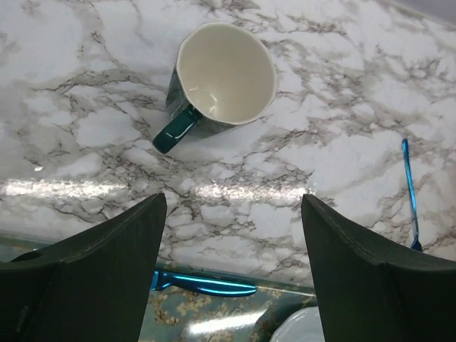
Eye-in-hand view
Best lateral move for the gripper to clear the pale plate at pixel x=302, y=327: left.
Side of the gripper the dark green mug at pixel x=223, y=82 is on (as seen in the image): left
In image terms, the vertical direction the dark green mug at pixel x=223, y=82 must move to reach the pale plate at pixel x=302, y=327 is down.
